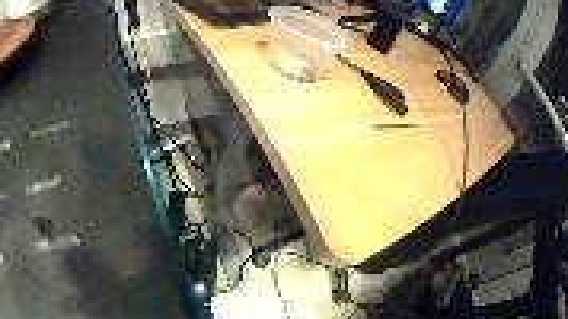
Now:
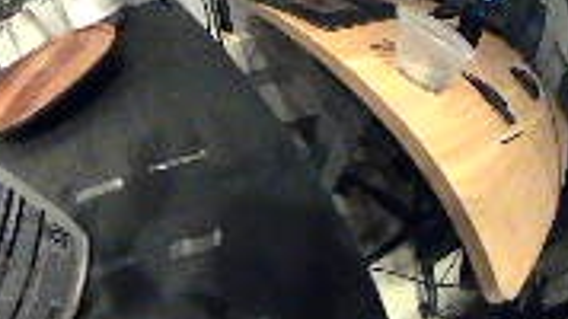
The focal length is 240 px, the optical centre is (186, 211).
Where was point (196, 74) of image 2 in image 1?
[85, 64]
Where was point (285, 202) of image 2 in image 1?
[110, 159]
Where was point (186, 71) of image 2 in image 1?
[79, 61]
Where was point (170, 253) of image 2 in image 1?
[26, 191]
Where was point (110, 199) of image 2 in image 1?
[0, 156]
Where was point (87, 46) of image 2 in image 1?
[12, 36]
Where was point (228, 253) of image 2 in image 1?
[63, 192]
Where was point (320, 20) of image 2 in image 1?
[217, 19]
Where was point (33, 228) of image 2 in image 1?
out of view
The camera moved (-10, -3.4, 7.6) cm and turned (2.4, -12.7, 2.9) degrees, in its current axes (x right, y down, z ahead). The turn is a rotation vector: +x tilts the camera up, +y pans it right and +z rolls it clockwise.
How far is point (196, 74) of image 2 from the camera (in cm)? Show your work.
Same point in image 1: (85, 64)
Lens distortion: too large to triangulate
Depth ≈ 26.4 cm
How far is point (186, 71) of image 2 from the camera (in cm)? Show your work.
Same point in image 1: (79, 61)
Lens distortion: too large to triangulate
Depth ≈ 27.1 cm
